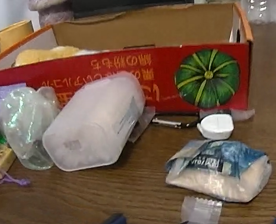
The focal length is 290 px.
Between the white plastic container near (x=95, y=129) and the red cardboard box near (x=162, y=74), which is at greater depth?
The red cardboard box.
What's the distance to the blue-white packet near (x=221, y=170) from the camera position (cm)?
18.1 cm.
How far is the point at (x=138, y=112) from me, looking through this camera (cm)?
25.9 cm.
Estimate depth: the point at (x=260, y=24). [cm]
57.1 cm.
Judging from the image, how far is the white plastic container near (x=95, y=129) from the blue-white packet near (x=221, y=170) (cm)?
9.3 cm.
